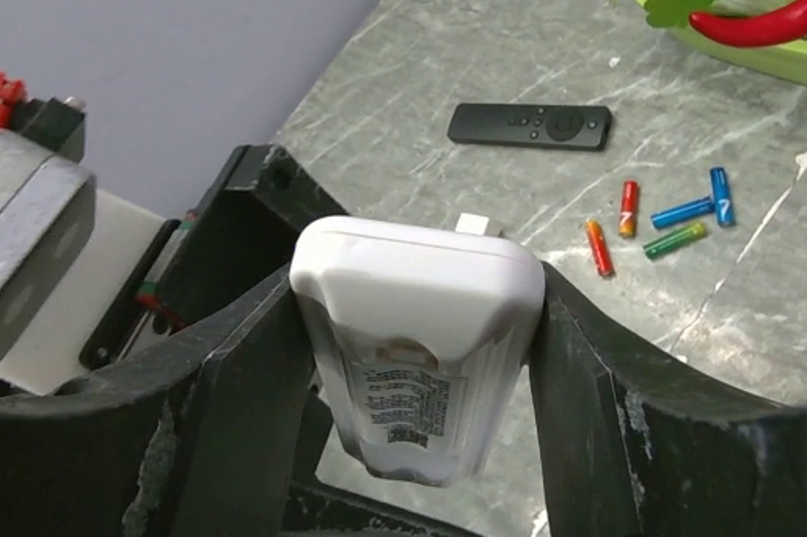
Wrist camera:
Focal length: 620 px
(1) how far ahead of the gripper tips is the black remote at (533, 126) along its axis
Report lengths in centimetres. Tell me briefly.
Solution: The black remote at (533, 126) is 30.8 centimeters ahead.
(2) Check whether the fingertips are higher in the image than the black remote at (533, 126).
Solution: No.
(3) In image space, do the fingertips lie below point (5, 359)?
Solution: No.
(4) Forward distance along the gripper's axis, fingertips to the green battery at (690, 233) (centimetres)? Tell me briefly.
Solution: I'd say 17.7 centimeters.
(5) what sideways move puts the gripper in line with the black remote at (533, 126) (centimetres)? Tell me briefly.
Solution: Estimate: 8.2 centimeters to the right.
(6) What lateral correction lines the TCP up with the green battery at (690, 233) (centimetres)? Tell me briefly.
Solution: Around 17.7 centimeters to the right.
